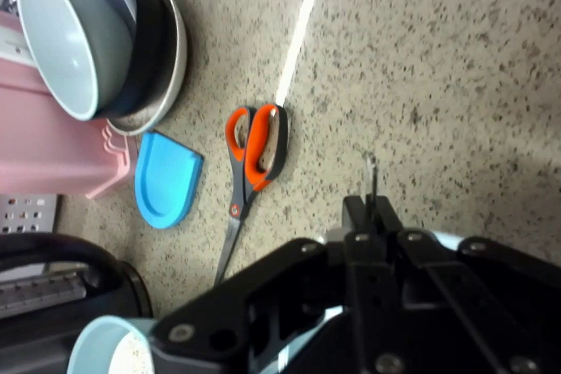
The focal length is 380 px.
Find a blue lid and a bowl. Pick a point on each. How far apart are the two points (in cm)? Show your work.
Blue lid: pixel (169, 168), depth ≈ 45.0 cm
Bowl: pixel (76, 79), depth ≈ 43.8 cm
Difference across the image ≈ 14.4 cm
Depth difference = 45.0 − 43.8 = 1.2 cm
Straight-line distance = √(difference across the image² + depth difference²) = √(14.4² + 1.2²) = 14.4 cm
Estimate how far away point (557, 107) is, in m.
0.227
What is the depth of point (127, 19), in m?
0.396
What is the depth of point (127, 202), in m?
0.513
